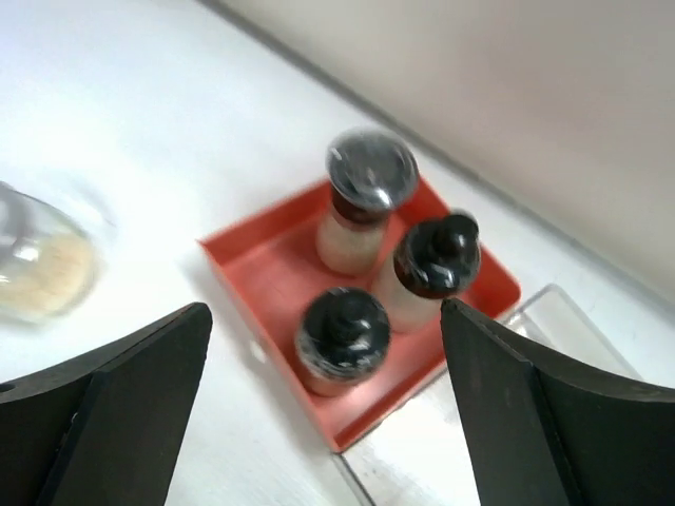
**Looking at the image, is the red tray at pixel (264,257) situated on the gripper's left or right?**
left

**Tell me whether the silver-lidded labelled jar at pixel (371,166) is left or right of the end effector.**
right

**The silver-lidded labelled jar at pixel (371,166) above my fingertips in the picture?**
yep

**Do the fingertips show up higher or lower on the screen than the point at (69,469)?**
higher

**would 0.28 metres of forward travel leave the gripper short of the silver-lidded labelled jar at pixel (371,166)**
nope

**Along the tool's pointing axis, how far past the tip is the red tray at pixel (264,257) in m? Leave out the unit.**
0.164

